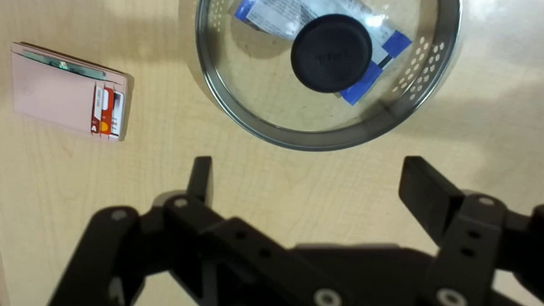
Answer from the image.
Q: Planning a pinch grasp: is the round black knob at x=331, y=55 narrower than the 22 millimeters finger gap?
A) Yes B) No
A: B
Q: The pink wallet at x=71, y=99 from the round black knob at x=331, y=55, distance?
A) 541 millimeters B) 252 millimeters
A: B
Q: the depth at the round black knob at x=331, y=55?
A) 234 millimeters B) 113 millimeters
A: A
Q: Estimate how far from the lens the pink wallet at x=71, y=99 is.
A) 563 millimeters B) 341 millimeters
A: B
